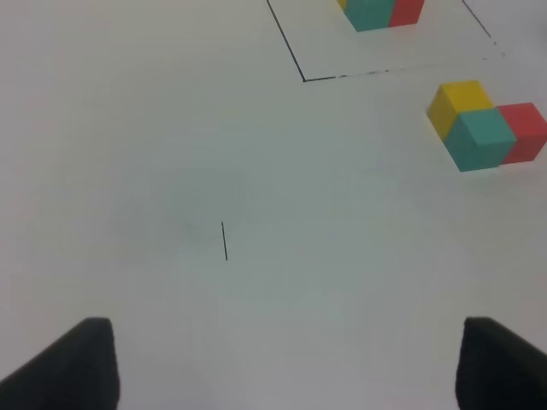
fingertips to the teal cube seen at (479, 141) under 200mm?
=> no
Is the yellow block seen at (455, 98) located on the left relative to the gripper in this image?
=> no
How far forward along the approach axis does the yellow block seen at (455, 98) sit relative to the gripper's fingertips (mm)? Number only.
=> 382
